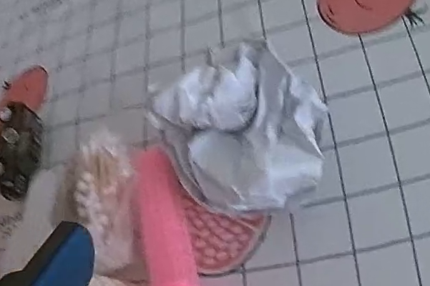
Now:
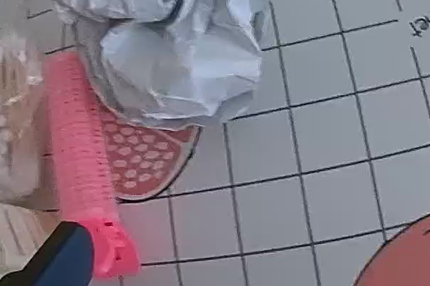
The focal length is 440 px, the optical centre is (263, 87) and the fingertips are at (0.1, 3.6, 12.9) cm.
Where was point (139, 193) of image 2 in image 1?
[217, 268]
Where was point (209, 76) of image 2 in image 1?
[280, 176]
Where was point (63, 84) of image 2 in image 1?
[151, 176]
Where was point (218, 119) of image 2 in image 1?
[286, 209]
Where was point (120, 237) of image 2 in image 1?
out of view
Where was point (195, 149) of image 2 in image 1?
[266, 232]
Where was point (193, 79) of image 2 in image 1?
[268, 178]
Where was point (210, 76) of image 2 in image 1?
[281, 175]
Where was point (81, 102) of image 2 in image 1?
[167, 191]
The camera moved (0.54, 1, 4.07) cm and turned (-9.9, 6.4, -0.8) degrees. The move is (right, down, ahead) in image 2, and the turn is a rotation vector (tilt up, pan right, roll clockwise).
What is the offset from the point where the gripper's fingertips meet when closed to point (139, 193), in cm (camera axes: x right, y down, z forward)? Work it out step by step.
Match in image 1: (217, 268)
Lens distortion: too large to triangulate
Depth by eye ≈ 19.3 cm
Right of the camera ≈ -5.7 cm
Down from the camera ≈ 4.9 cm
Offset = (right, down, depth) - fingertips = (-5.7, 4.9, 19.3) - (0.1, 3.6, 12.9) = (-5.8, 1.3, 6.4) cm
If I closed now, would that point be between the fingertips? no
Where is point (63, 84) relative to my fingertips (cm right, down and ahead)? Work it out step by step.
Match in image 1: (151, 176)
Lens distortion: too large to triangulate
Depth by eye ≈ 19.1 cm
Right of the camera ≈ -9.4 cm
Down from the camera ≈ -0.1 cm
Offset = (right, down, depth) - fingertips = (-9.4, -0.1, 19.1) - (0.1, 3.6, 12.9) = (-9.5, -3.7, 6.2) cm
If I closed now, would that point be between the fingertips? no
